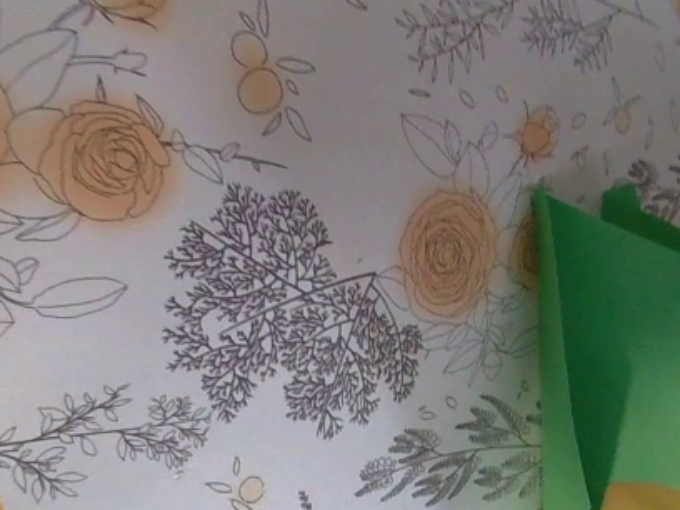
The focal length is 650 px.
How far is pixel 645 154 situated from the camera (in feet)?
0.856

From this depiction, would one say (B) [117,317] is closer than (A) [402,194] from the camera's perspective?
Yes

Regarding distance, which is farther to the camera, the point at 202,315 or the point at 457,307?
the point at 457,307

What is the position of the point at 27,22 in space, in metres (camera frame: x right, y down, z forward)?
(-0.065, -0.048, 0.131)

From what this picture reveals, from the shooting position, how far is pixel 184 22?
0.494 ft

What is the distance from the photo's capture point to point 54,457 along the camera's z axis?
0.450 ft

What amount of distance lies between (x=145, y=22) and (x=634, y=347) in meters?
0.176

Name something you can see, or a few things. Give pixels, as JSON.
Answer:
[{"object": "plane", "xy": [660, 352]}]

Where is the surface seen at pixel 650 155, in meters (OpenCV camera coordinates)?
(0.120, -0.038, 0.262)

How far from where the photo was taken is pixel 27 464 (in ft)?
0.440

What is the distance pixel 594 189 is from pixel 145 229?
0.167 m

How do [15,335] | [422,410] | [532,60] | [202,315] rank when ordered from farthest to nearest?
1. [532,60]
2. [422,410]
3. [202,315]
4. [15,335]

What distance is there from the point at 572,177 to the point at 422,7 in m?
0.085

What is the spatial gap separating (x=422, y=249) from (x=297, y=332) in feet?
0.159

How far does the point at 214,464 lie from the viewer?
160 mm

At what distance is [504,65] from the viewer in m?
0.213

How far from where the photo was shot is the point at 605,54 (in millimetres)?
243

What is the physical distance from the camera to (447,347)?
20.5 centimetres
